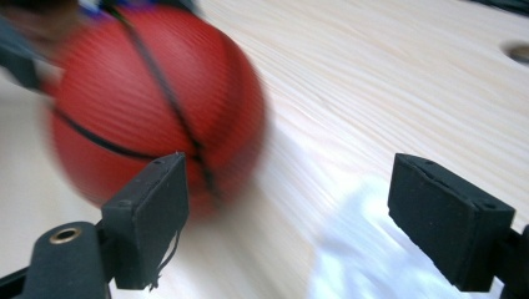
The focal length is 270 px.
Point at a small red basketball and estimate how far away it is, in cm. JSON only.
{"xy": [156, 94], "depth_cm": 13.0}
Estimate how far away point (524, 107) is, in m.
0.243
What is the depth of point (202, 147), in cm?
13.6
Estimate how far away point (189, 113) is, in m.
0.132
